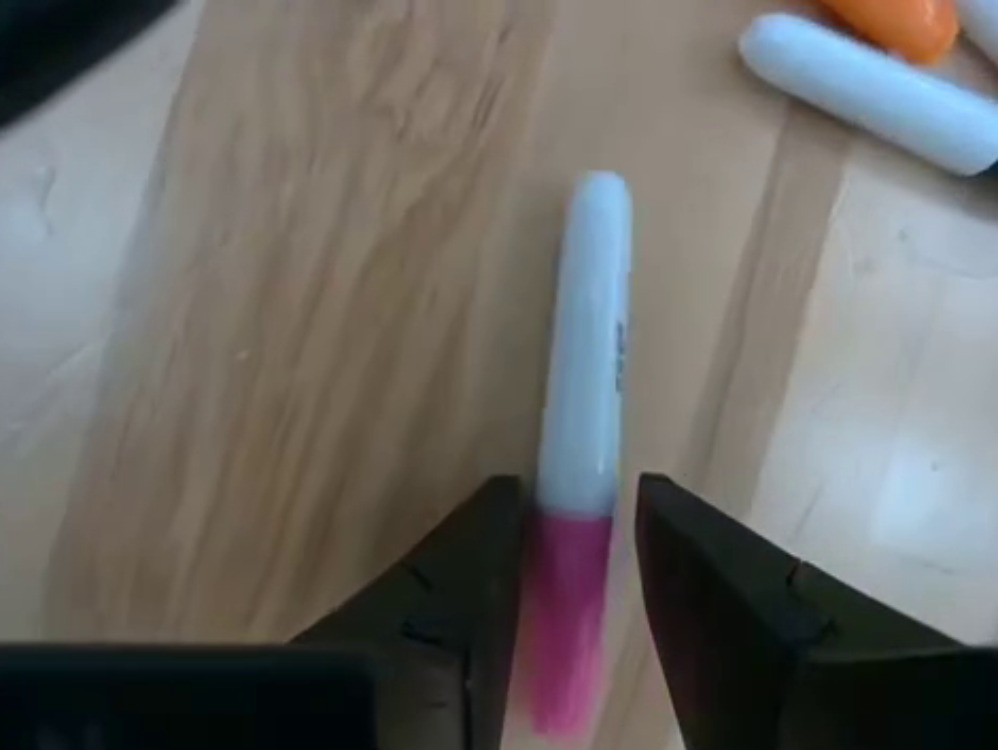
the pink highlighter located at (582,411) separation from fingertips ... 0.025 meters.
